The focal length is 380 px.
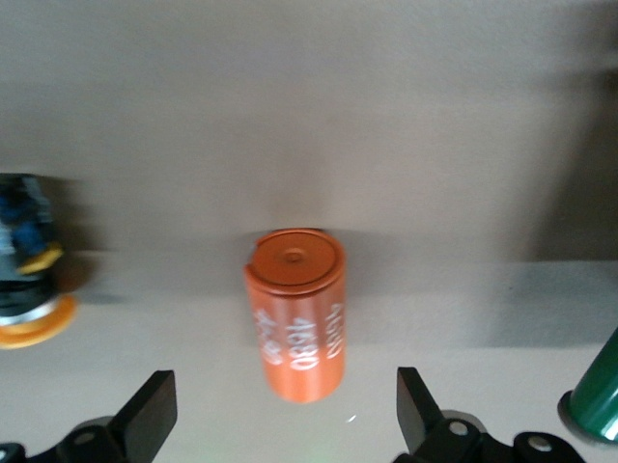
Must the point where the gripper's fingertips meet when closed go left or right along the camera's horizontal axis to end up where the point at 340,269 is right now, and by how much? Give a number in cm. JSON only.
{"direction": "right", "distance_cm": 2.3}

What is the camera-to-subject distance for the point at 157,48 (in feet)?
0.447

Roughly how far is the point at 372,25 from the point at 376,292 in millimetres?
131

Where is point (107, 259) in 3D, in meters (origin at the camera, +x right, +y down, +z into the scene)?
(-0.106, 0.013, 0.193)

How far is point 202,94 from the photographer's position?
146mm

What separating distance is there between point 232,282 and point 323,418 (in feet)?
0.485

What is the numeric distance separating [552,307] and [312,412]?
177mm

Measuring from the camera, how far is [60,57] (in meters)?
0.138

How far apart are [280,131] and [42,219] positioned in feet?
0.383

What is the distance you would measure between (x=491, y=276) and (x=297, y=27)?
0.156 metres

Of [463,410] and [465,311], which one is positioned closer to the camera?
[465,311]

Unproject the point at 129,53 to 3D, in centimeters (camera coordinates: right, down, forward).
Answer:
(-6.7, -6.7, 13.7)

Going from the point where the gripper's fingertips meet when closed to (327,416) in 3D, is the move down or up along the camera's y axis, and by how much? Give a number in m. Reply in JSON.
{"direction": "down", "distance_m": 0.074}

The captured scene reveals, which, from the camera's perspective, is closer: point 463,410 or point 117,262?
point 117,262

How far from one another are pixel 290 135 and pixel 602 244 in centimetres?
16.7

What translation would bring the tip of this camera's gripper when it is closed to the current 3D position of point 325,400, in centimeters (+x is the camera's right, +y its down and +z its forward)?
(2.0, 5.7, 10.4)

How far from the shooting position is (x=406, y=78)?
0.470ft

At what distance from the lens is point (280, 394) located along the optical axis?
19.5 centimetres

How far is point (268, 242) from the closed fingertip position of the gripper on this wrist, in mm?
61

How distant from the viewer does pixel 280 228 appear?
0.601ft

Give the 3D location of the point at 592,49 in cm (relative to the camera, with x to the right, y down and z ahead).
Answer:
(10.4, -6.9, 13.8)

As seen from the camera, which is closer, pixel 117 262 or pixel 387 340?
pixel 117 262

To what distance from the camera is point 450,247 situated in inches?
7.49

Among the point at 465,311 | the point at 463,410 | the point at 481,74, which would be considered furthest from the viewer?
the point at 463,410

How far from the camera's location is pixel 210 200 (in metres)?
0.173

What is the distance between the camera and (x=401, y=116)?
0.497ft

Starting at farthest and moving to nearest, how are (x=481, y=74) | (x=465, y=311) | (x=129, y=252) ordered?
(x=465, y=311), (x=129, y=252), (x=481, y=74)
